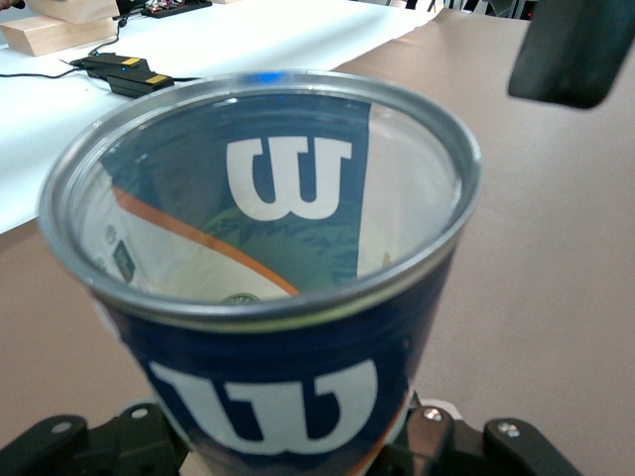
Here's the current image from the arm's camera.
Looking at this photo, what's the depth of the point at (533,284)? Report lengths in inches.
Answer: The point at (533,284) sits about 12.5 in away.
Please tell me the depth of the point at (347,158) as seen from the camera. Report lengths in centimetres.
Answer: That's 13.9 cm.
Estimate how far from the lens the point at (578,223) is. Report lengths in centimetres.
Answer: I'd estimate 37.7 cm.
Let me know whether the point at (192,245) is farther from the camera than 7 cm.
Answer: Yep.
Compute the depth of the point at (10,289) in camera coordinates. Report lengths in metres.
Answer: About 0.314 m.
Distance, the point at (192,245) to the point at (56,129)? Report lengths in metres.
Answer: Roughly 0.537 m in a straight line.
